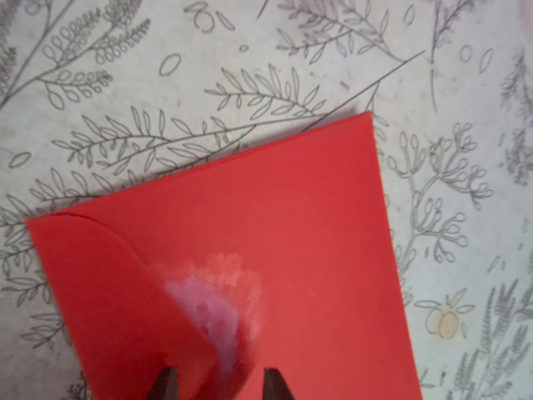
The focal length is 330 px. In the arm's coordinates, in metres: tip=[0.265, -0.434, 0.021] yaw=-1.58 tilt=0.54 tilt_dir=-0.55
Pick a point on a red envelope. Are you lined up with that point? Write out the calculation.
Red envelope: at (225, 272)
Spot straight below the gripper: (224, 371)
Error right in the image ≈ 0.000 m
Error up in the image ≈ 0.028 m
Image right, in the arm's axes = (cos(yaw), sin(yaw)) = (cos(-1.58), sin(-1.58)) = (-0.009, -1.000)
Image up, in the arm's axes = (-sin(yaw), cos(yaw)) = (1.000, -0.009)
Move = error right × image right + error up × image up = 0.000 × (-0.009, -1.000) + 0.028 × (1.000, -0.009) = (0.028, 0.000) m
New position = tip + move = (0.265, -0.434) + (0.028, 0.000) = (0.293, -0.434) m
Length of the move = √(0.028² + 0.000²) = 0.028 m
Lined up (within 0.02 m)? 0.028 ≥ 0.02, so no
